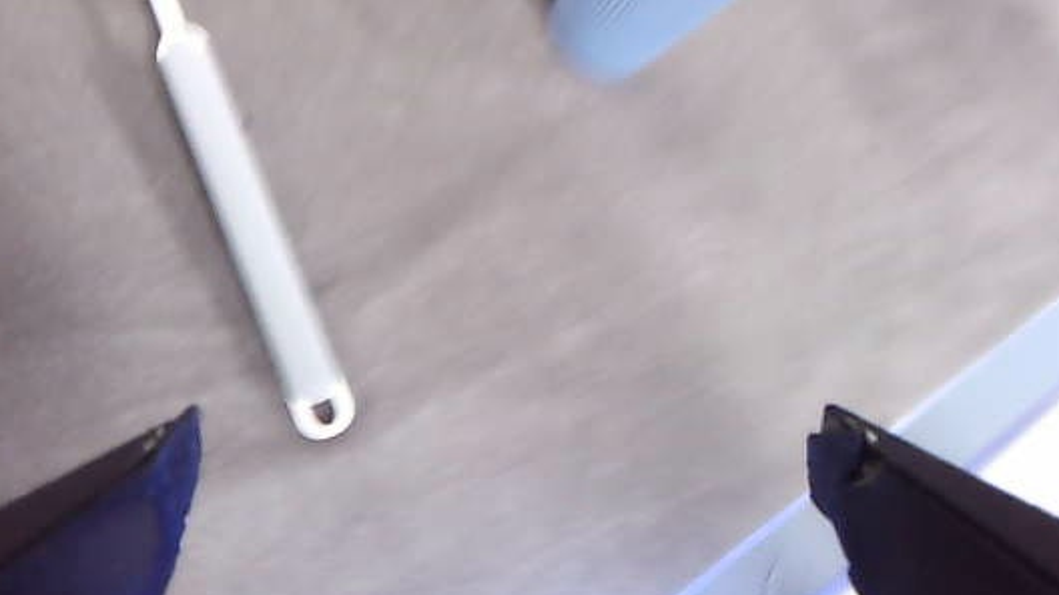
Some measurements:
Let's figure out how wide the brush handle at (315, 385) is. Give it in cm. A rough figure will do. 2 cm
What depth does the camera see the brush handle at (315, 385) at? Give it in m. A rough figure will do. 0.33 m
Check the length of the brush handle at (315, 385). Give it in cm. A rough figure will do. 17 cm
